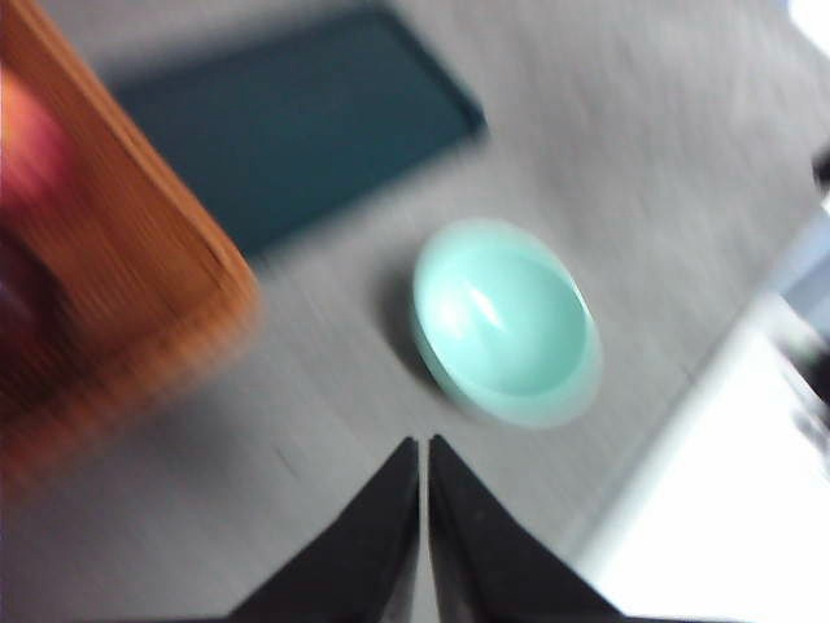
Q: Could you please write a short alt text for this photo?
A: A blurry view from above a grey surface shows a mint-green bowl, a dark rectangular object and part of an orange-brown container.
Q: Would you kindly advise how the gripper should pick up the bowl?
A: Grip it gently by the rim, with one finger inside and one outside, and keep it level while lifting.
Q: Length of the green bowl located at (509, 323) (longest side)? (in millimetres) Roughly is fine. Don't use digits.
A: one hundred sixty-nine millimetres
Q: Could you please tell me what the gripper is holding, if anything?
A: It isn't holding anything.
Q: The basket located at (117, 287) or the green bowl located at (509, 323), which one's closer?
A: the basket
